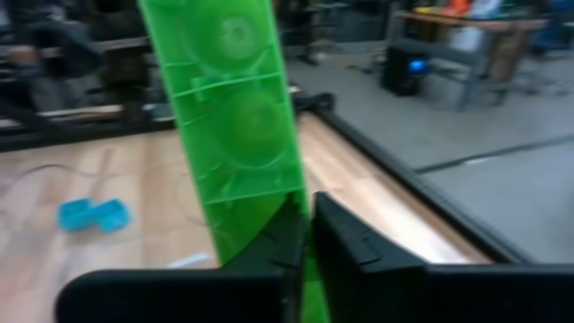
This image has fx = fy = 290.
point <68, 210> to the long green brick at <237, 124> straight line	355 mm
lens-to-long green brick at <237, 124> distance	97 mm
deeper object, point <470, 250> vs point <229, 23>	Point <470, 250>
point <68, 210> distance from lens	346 mm
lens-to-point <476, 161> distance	2091 mm
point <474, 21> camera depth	2691 mm
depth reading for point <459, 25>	2787 mm
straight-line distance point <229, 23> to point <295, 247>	69 mm
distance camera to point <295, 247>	67 mm
